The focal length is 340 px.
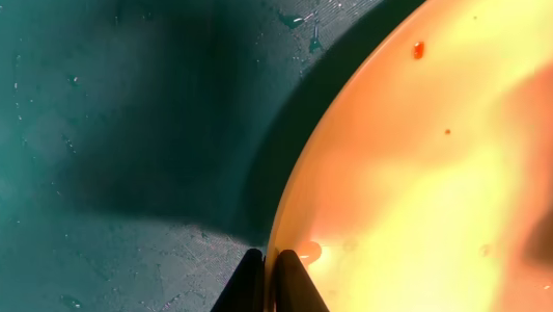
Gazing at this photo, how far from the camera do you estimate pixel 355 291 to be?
0.106 meters

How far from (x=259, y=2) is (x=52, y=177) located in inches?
2.89

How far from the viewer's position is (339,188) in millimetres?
95

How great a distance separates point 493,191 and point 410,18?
58 millimetres

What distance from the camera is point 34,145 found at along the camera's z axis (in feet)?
0.290

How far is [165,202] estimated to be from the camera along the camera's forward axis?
0.097 m

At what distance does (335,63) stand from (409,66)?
0.019 m

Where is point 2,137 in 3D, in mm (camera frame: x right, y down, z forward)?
(-73, -5, 87)

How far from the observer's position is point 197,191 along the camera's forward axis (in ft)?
0.319

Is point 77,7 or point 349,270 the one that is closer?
point 77,7

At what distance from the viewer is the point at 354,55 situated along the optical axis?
0.087 meters

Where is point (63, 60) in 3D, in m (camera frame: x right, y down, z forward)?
(-0.054, -0.024, 0.083)

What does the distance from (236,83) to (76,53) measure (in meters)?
0.041

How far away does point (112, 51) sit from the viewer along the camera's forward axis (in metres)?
0.083

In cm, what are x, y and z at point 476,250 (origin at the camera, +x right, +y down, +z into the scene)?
(6.4, 3.0, 10.8)

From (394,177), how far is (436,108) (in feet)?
0.071

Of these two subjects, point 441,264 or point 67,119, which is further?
point 441,264

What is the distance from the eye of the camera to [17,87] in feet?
0.274

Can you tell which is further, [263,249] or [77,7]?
[263,249]

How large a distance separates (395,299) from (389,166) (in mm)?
46

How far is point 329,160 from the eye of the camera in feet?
0.305
